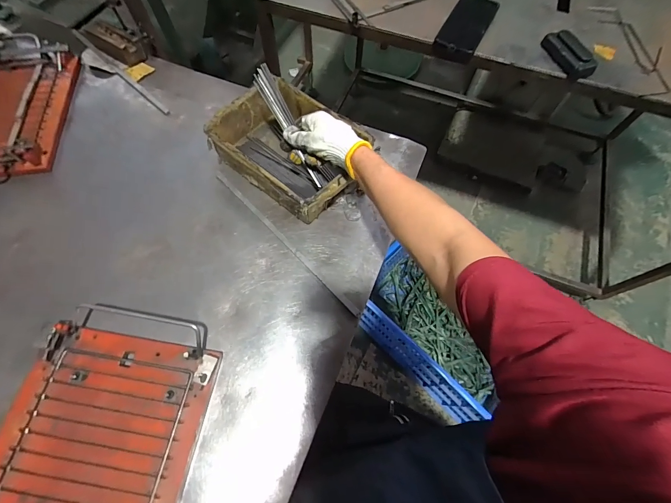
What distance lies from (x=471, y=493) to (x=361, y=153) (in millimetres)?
366

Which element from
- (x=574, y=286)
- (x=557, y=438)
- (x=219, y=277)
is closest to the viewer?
(x=557, y=438)

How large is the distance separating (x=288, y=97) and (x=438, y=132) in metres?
1.062

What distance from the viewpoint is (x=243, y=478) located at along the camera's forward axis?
1.345ft

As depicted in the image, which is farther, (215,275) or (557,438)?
(215,275)

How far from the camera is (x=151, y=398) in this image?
1.401ft

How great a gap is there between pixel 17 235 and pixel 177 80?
41.7 cm

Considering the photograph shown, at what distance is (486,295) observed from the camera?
26.3 centimetres

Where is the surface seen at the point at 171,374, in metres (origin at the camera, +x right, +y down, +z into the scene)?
(-0.224, 0.169, 0.437)

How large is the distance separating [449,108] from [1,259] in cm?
164.7

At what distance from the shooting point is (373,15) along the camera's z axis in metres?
0.620

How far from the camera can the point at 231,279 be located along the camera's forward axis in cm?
50.4

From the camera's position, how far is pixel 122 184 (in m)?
0.571

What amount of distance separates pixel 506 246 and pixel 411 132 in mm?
664

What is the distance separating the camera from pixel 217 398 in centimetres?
44.2

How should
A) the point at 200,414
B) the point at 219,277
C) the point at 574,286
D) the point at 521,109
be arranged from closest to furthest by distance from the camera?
the point at 200,414
the point at 219,277
the point at 574,286
the point at 521,109

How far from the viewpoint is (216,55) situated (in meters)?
1.594

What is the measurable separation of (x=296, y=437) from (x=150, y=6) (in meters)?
1.613

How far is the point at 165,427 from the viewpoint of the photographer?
41.4 centimetres

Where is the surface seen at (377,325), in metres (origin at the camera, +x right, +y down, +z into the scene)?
(0.135, 0.240, 1.032)

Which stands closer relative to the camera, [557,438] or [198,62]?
[557,438]

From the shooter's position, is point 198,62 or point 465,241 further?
point 198,62

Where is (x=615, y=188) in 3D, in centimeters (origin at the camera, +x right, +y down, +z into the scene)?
(122.0, -27.6, 139.1)
